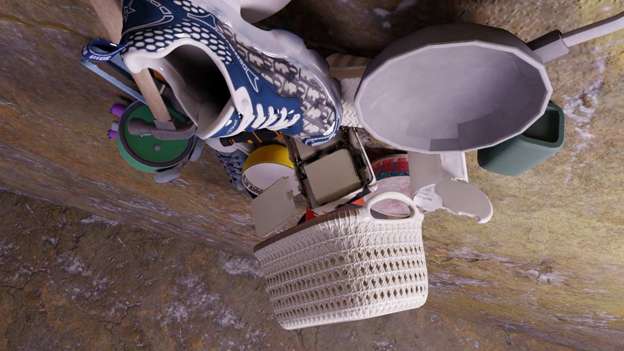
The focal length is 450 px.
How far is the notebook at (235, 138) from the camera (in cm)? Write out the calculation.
Endpoints: (149, 71), (280, 135)
Actual size ≈ 22.1 cm
Apparent size = √((280 - 149)² + (135 - 71)²) = 146 px
Depth = focal length × actual size / apparent size = 450 × 22.1 / 146 = 68.1 cm
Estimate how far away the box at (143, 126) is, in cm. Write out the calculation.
Endpoints: (98, 39), (171, 140)
Actual size ≈ 19.0 cm
Apparent size = √((171 - 98)² + (140 - 39)²) = 125 px
Depth = focal length × actual size / apparent size = 450 × 19.0 / 125 = 68.4 cm
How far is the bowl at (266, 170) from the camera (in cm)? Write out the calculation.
Endpoints: (241, 170), (294, 170)
Actual size ≈ 9.7 cm
Apparent size = 294 - 241 = 53 px
Depth = focal length × actual size / apparent size = 450 × 9.7 / 53 = 82.4 cm
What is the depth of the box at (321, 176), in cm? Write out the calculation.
Endpoints: (251, 204), (369, 159)
Actual size ≈ 17.6 cm
Apparent size = √((369 - 251)² + (204 - 159)²) = 126 px
Depth = focal length × actual size / apparent size = 450 × 17.6 / 126 = 62.9 cm
